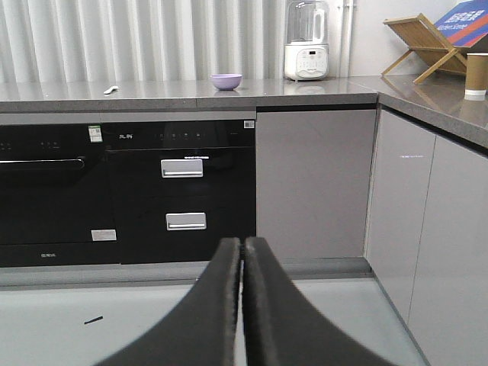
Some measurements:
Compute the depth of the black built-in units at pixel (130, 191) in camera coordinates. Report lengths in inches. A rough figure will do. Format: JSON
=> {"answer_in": 60}
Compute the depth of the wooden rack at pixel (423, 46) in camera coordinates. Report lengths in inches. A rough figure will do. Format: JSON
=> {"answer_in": 68}
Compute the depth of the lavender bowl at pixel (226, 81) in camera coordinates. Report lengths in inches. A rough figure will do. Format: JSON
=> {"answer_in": 59}
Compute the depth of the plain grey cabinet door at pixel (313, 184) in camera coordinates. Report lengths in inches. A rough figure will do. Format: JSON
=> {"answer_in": 60}
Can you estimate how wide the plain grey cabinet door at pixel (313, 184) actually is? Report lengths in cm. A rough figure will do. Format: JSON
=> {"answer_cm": 45}
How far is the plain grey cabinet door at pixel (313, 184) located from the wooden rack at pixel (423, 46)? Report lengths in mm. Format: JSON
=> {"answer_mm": 834}
